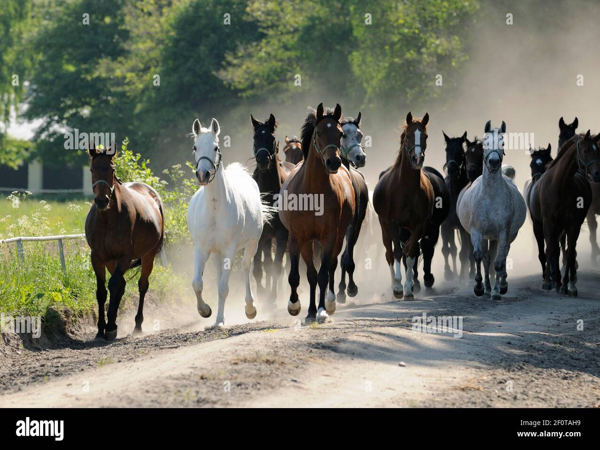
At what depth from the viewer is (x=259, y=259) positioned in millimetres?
13952

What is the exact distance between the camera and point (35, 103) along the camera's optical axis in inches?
2004

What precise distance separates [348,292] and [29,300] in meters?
5.17

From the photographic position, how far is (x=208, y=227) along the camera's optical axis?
1044 centimetres

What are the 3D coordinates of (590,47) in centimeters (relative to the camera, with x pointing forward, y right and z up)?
(3141, 1123, 685)

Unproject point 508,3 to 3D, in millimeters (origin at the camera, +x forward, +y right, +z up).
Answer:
(33111, 8518, 9026)

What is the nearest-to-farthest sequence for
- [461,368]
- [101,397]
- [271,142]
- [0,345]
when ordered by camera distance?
[101,397] → [461,368] → [0,345] → [271,142]

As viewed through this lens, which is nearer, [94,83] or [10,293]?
[10,293]

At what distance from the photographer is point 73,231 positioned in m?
19.3

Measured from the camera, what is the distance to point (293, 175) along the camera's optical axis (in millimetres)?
10922

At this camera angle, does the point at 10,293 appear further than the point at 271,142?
No

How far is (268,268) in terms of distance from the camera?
14.0 metres

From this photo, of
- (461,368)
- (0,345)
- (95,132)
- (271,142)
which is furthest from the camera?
(95,132)

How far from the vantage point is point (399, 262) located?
1318 cm

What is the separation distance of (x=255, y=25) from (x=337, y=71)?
9.03m

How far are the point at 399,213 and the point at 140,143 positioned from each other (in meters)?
35.7

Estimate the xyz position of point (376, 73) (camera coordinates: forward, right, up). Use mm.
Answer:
(35632, 3346, 6660)

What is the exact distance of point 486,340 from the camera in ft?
30.6

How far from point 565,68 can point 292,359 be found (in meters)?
28.0

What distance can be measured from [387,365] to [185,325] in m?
5.64

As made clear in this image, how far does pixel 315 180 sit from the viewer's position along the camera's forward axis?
10250 mm

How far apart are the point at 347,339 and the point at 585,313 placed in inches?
214

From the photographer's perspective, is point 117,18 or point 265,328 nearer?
point 265,328
